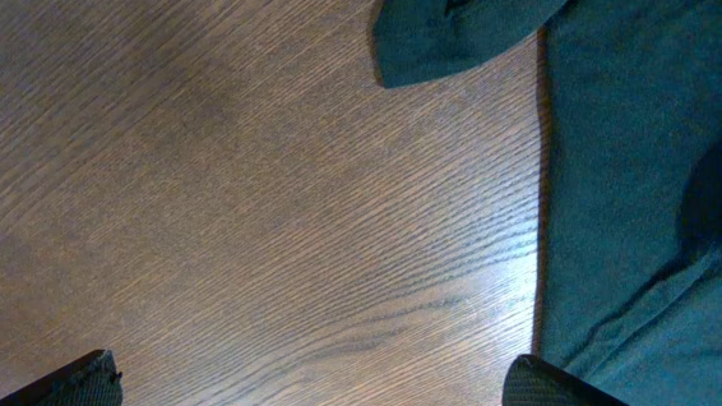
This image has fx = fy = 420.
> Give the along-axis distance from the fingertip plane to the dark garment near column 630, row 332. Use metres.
0.101 m
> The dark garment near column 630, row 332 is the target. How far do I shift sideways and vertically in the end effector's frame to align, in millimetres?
167 mm to the right; 71 mm down
